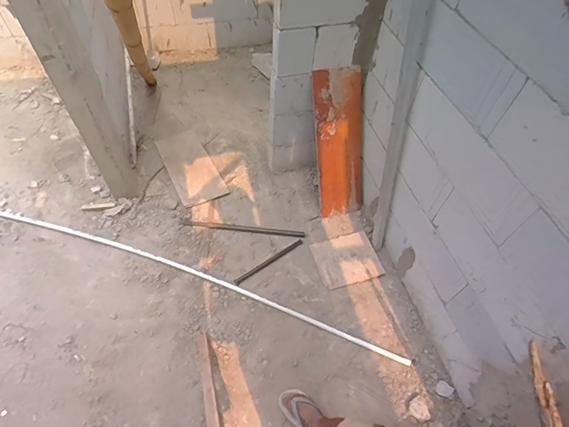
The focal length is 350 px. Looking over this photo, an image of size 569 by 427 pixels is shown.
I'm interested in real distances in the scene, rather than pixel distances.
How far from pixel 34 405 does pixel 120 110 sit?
130.4cm

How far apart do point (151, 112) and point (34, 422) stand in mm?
1694

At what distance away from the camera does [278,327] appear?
141.9 cm

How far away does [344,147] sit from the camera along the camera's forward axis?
159.7 centimetres

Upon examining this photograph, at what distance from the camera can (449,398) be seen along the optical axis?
4.286 feet

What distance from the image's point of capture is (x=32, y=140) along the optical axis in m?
1.958

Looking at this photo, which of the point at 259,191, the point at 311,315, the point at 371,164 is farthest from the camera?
the point at 259,191

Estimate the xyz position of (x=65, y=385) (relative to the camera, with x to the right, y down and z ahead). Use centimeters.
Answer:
(-78.6, 61.7, 126.4)

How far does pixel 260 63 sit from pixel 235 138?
25.45 inches

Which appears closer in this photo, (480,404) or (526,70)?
(526,70)

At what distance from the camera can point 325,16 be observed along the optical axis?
130.6cm

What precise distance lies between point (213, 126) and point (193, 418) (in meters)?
1.517

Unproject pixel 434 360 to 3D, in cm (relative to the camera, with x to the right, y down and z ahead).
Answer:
(58.3, 57.3, 136.0)

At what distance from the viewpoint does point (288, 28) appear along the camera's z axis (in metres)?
1.303

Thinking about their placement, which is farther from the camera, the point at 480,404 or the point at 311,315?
the point at 311,315

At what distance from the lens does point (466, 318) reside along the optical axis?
3.930ft

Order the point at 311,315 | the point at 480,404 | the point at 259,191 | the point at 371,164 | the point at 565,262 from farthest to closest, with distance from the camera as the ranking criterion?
the point at 259,191, the point at 371,164, the point at 311,315, the point at 480,404, the point at 565,262

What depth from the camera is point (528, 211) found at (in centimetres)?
90.9

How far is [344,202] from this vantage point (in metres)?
1.712

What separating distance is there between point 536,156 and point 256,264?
1122 millimetres

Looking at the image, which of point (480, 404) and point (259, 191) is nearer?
point (480, 404)

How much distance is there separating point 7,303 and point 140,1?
1.903 m

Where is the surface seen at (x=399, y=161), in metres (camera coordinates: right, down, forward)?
(0.467, -0.212, 1.425)
